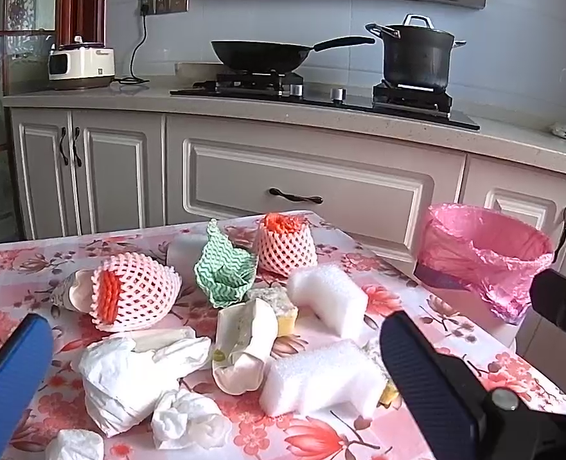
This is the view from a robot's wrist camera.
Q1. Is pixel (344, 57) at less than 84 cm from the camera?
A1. No

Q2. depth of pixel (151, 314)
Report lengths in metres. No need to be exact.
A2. 0.39 m

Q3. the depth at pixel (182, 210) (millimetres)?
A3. 1075 mm

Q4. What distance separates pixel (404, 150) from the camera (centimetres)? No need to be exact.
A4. 81 cm

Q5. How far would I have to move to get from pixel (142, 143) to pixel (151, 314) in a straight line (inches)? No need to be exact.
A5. 30 in

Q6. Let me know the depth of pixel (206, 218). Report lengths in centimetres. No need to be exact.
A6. 105 cm

